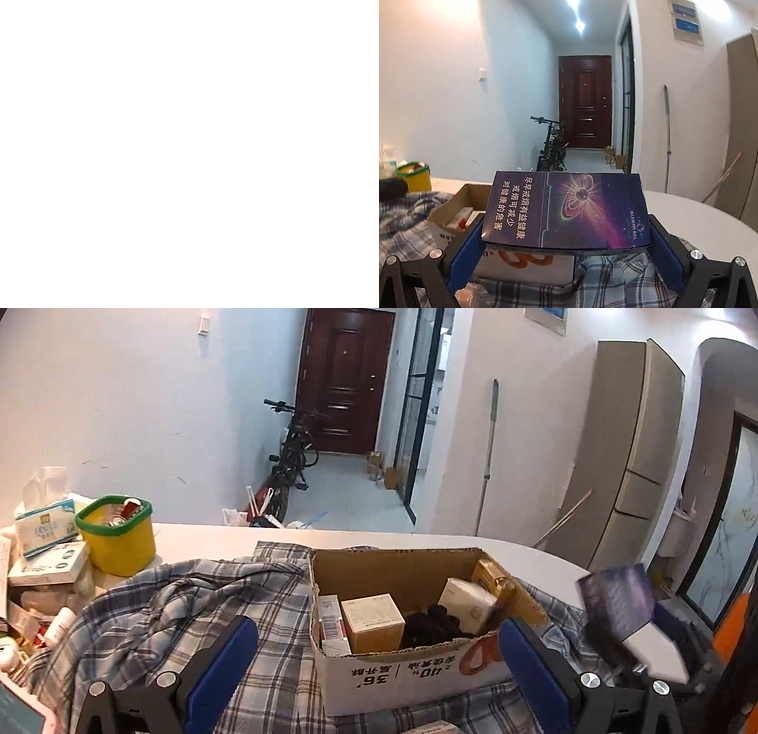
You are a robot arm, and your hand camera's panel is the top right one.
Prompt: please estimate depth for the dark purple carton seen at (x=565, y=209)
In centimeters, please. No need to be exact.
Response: Somewhere near 10 cm.

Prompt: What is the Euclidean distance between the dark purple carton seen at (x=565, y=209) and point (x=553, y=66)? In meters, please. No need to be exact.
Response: Just about 3.94 m.

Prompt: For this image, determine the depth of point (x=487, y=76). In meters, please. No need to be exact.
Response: It's roughly 1.36 m from the lens.

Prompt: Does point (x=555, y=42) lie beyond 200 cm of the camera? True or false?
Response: True

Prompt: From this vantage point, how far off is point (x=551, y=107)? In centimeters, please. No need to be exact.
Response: Point (x=551, y=107) sits about 358 cm away.

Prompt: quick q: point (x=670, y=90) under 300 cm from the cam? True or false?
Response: True

